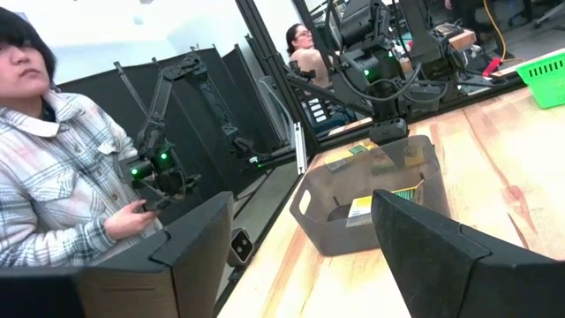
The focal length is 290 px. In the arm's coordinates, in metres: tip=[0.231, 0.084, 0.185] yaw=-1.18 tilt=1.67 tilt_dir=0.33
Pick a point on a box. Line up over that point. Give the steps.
Box: at (397, 167)
Where the gripper would land: below the image
Gap right in the image ≈ 0.115 m
Gap up in the image ≈ 0.317 m
Image right, in the arm's axes = (cos(yaw), sin(yaw)) = (cos(-1.18), sin(-1.18)) = (0.381, -0.925)
Image up, in the arm's axes = (-sin(yaw), cos(yaw)) = (0.925, 0.381)
Move = gap right · image right + gap up · image up = 0.115 · (0.381, -0.925) + 0.317 · (0.925, 0.381) = (0.337, 0.014) m
Goal = tip + move = (0.231, 0.084) + (0.337, 0.014) = (0.568, 0.098) m
Distance to move = √(0.337² + 0.014²) = 0.337 m
Lined up before moving (within 0.02 m)? 0.337 ≥ 0.02, so no
